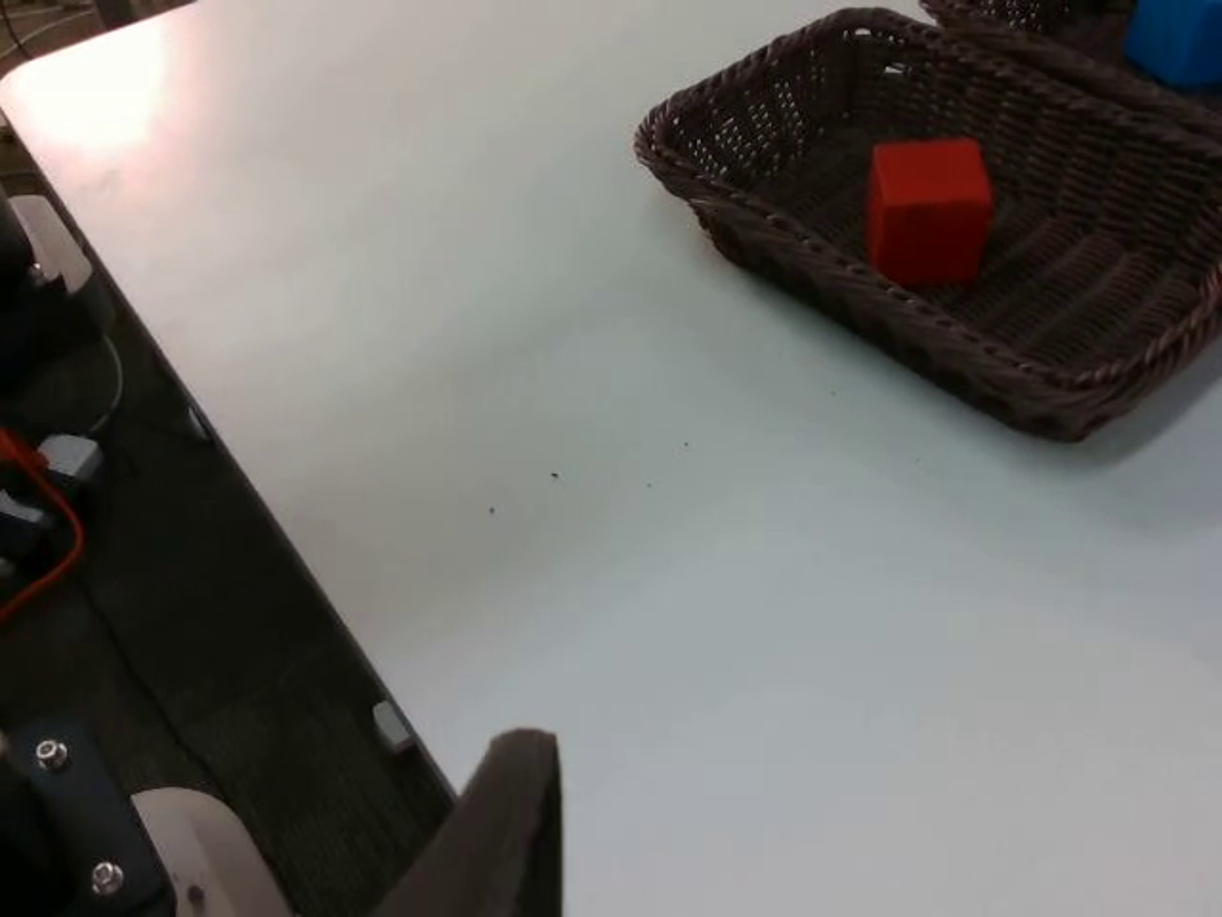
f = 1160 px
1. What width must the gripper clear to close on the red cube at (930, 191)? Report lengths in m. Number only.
0.055
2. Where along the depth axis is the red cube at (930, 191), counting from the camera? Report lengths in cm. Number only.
54.7
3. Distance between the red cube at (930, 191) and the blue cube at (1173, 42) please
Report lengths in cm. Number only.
22.7
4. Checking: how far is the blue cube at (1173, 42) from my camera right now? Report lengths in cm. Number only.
65.6
